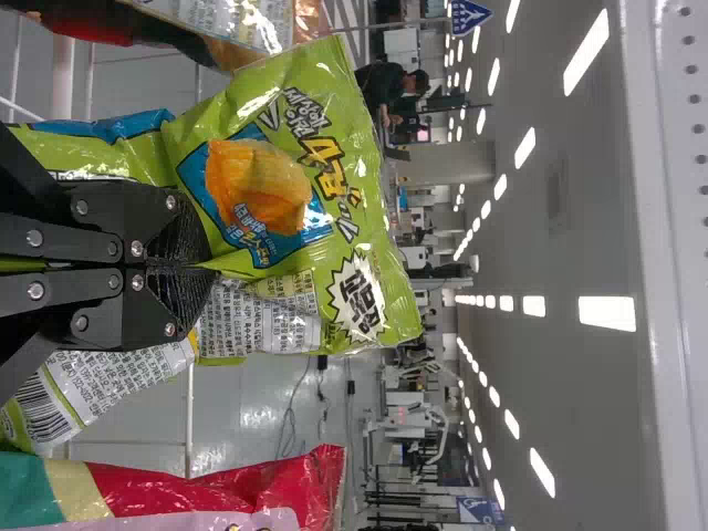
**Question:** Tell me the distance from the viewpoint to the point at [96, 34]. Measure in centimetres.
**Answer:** 23.2 centimetres.

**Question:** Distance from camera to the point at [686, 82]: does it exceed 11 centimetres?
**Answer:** Yes.

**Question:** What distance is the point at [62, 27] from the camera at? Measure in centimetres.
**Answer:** 22.3 centimetres.

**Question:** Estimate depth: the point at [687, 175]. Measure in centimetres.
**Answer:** 22.0 centimetres.

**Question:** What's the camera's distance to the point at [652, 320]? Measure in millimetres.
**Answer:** 213 millimetres.

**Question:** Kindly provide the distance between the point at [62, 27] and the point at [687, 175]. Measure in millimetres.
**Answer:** 329 millimetres.

